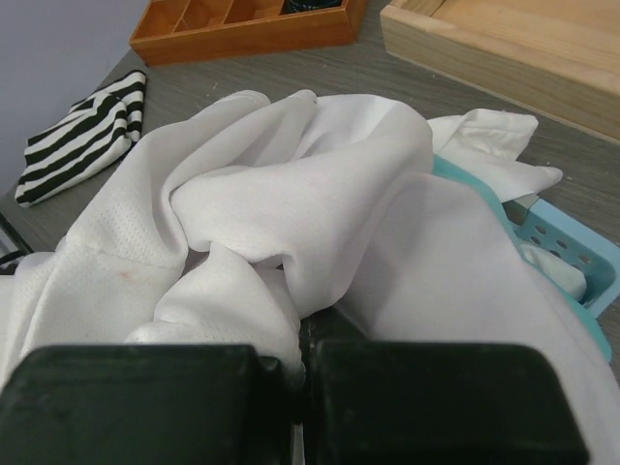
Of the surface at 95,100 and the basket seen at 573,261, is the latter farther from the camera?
Nope.
